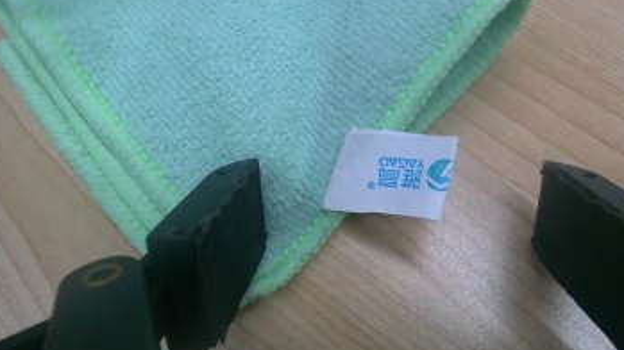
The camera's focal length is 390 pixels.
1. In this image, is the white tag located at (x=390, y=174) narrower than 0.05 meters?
Yes
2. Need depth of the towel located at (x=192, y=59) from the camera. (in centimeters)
11.0 centimeters
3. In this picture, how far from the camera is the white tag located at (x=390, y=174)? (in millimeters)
90 millimeters
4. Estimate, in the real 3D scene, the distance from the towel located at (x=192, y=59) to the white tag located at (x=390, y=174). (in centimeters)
6.7 centimeters
